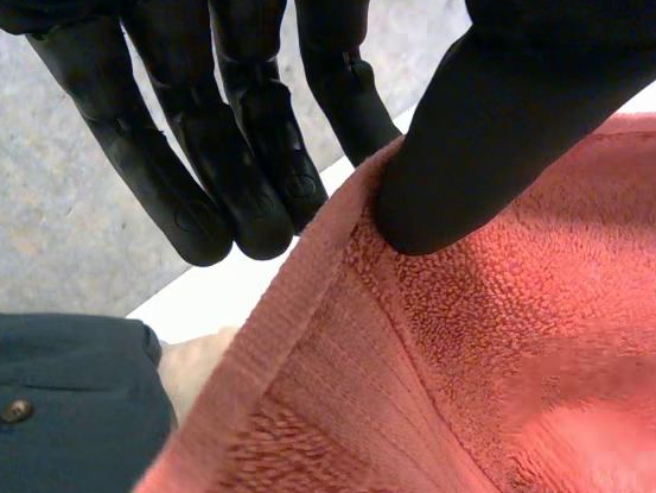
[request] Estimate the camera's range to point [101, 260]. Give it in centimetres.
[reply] It's about 59 centimetres away.
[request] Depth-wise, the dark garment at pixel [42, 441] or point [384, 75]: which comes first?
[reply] The dark garment at pixel [42, 441] is closer.
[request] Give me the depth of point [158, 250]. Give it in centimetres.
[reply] Approximately 62 centimetres.
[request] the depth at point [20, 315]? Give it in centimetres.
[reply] Its depth is about 35 centimetres.
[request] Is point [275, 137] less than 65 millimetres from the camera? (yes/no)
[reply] No
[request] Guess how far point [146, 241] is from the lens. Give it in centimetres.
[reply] Point [146, 241] sits about 61 centimetres away.
